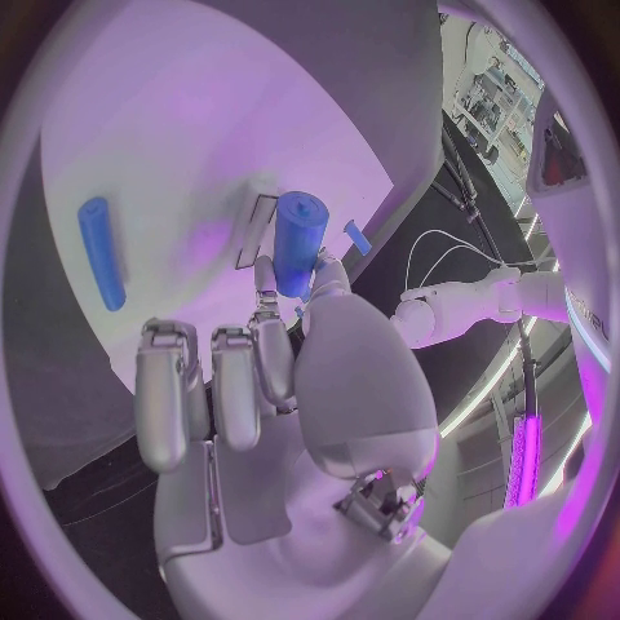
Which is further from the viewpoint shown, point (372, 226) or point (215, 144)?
point (372, 226)

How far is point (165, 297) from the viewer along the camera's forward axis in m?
0.108

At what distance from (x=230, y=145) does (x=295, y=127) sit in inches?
1.68

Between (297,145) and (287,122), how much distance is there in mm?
19

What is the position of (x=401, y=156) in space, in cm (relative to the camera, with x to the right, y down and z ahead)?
(14.7, -18.6, 20.1)

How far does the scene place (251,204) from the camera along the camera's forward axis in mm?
101

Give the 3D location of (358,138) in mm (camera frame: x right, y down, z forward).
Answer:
(50, -126, 126)

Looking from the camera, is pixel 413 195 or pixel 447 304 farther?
pixel 413 195

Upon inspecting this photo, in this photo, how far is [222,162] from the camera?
2.95 inches

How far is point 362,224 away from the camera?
0.950 ft

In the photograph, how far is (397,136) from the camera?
0.157 metres

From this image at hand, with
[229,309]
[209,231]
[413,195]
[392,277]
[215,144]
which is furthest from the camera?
[392,277]

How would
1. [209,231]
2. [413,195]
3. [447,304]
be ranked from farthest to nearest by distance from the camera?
1. [413,195]
2. [447,304]
3. [209,231]

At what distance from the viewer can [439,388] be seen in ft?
2.852

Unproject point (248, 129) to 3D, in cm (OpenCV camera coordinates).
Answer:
(-2.9, -7.6, 7.1)

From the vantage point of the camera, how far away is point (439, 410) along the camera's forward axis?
892 millimetres

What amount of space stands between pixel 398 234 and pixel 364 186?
1.750 ft

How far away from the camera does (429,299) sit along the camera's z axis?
33.7 centimetres

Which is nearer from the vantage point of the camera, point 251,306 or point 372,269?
point 251,306

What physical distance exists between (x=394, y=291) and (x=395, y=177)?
1.674 ft

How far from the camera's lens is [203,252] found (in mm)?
109

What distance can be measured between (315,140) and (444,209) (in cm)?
70.2

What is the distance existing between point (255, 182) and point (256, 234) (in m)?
0.030
